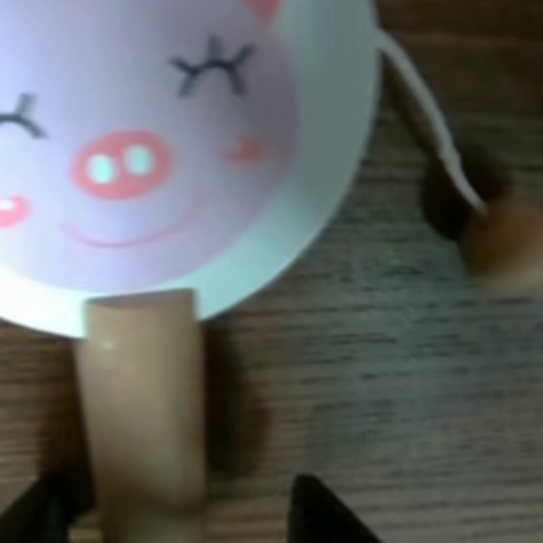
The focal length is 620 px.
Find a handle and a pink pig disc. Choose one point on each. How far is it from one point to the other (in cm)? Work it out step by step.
Handle: pixel (140, 345), depth ≈ 6.8 cm
Pink pig disc: pixel (102, 94), depth ≈ 5.3 cm
Difference across the image ≈ 2.3 cm
Depth difference = 6.8 - 5.3 = 1.5 cm
Distance = √(difference across the image² + depth difference²) = √(2.3² + 1.5²) = 2.7 cm
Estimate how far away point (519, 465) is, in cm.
11.5
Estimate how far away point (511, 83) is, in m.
0.074
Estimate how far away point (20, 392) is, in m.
0.086
